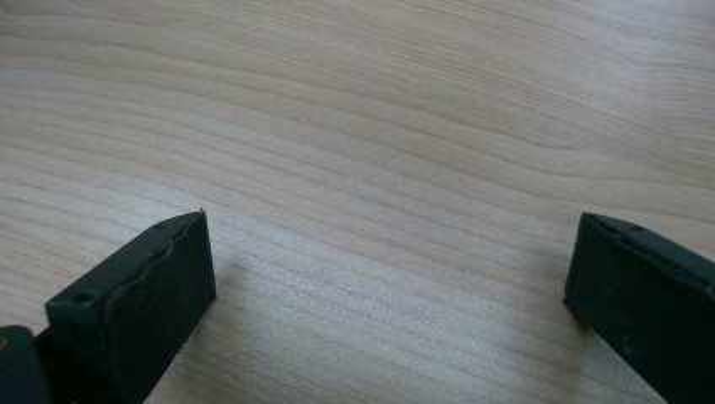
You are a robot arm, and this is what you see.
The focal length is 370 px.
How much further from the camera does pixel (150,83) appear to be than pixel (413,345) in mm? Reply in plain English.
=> Roughly 39 mm farther from the camera.
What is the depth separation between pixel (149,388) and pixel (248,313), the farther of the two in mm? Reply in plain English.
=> Just about 32 mm.
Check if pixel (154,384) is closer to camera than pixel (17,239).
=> Yes
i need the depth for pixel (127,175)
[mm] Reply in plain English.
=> 114 mm, roughly.
